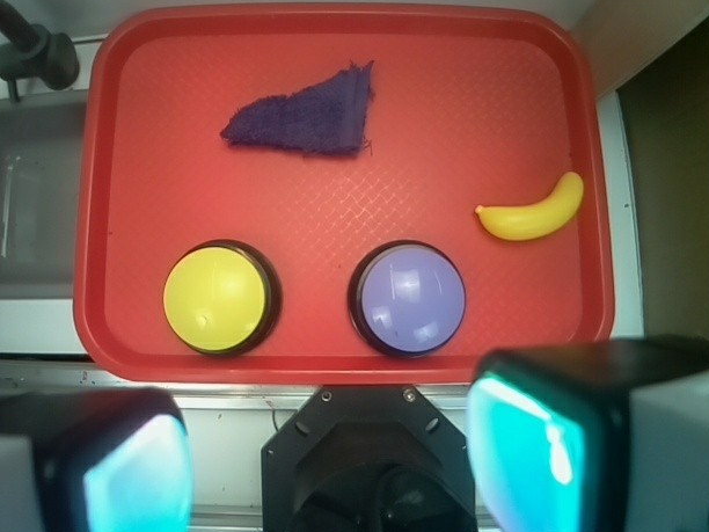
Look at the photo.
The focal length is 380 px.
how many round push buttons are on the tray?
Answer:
there are two round buttons on the tray.
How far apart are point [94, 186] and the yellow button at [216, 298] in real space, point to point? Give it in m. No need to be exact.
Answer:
0.14
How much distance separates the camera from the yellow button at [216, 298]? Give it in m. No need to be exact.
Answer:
0.24
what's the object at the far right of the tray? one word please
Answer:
banana
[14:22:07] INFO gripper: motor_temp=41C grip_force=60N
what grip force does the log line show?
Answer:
the log shows a grip force of 60 n.
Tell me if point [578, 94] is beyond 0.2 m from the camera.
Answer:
Yes.
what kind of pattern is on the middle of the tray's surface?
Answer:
a raised crosshatch texture
